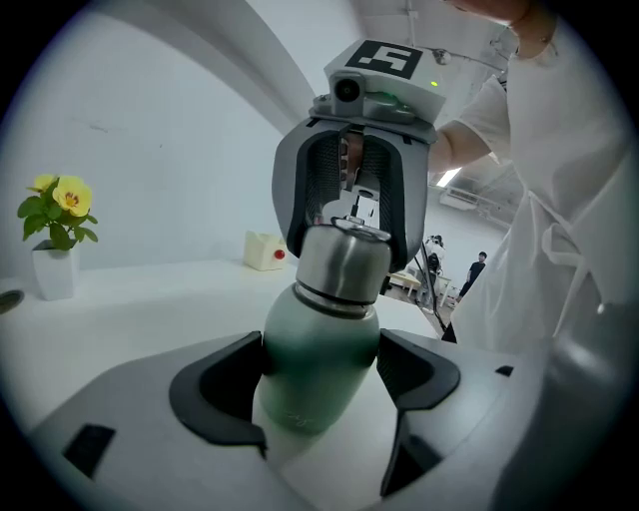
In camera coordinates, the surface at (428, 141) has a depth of 0.085 m.
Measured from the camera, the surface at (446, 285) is 3.629 m away.
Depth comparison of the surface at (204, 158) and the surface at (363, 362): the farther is the surface at (204, 158).
